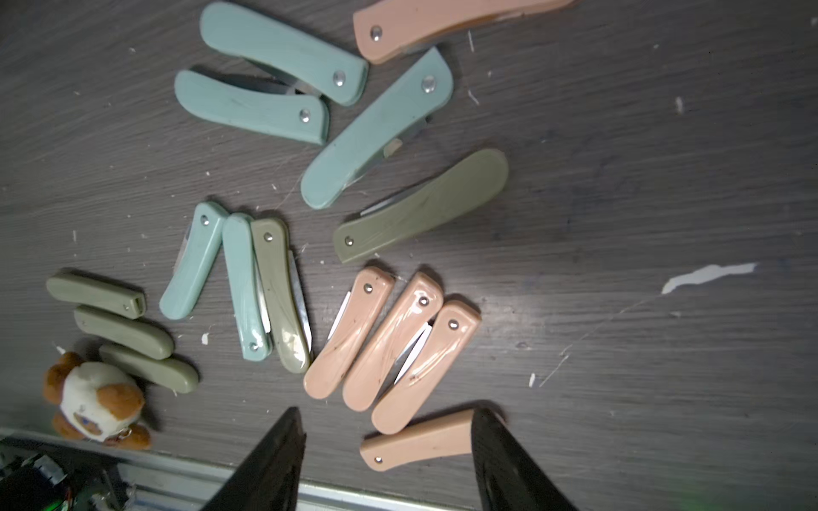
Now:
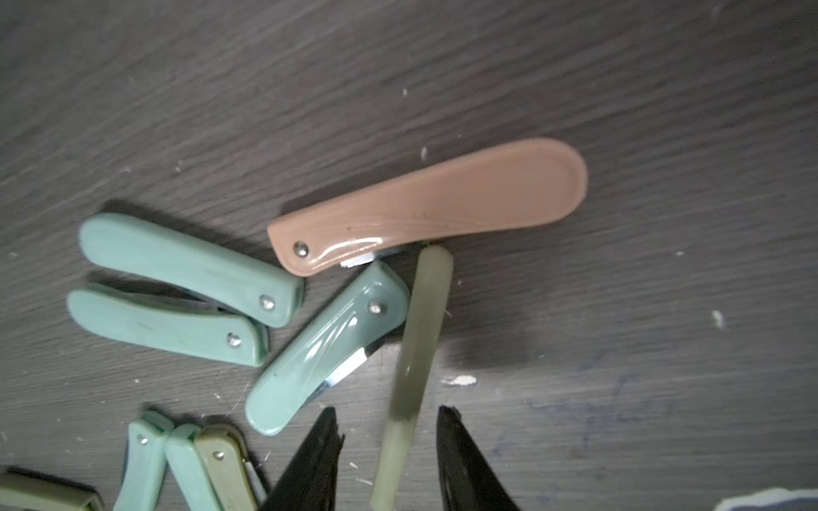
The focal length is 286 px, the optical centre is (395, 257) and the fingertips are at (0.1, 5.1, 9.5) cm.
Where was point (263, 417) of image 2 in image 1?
[316, 192]
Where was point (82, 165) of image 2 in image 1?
out of view
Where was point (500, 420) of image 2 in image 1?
[504, 204]
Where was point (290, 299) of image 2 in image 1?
[359, 77]
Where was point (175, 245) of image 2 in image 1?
[277, 25]
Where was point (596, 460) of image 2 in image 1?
[575, 242]
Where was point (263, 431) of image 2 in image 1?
[313, 206]
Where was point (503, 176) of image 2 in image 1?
out of view
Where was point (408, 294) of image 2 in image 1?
[453, 78]
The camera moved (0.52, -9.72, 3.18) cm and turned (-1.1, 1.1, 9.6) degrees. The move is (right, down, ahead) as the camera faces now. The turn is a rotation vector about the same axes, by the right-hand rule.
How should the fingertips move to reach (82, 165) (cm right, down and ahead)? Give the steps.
Same point in image 1: out of view, so can't triangulate
Depth ≈ 12.0 cm
Right of the camera ≈ -13.2 cm
Down from the camera ≈ -3.6 cm
Offset = (right, down, depth) − fingertips = (-13.2, -3.6, 12.0) − (0.1, 5.1, 9.5) = (-13.3, -8.7, 2.5) cm
Between the fingers? no
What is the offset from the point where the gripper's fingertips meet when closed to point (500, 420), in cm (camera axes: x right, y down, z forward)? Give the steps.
Same point in image 1: (504, 204)
Lens distortion: small
Without the rotation = (504, 204) rotated by (1.1, -1.1, -9.6) degrees = (487, 182)
Shift in y = 182 − 420 = -238 px
Pixels from centre = 182 − 257 = -75 px
Depth = (focal length × move down − pixels from centre × move ahead) ÷ shift = (286 × (-9.72) − (-75) × 3.18) ÷ (-238) = (-2779.92 − (-238.5)) ÷ (-238) = -2541.42 ÷ (-238) = 10.7 cm
Right of the camera ≈ 3.9 cm
Down from the camera ≈ 5.7 cm
Offset = (right, down, depth) − fingertips = (3.9, 5.7, 10.7) − (0.1, 5.1, 9.5) = (3.8, 0.6, 1.2) cm
Between the fingers? maybe
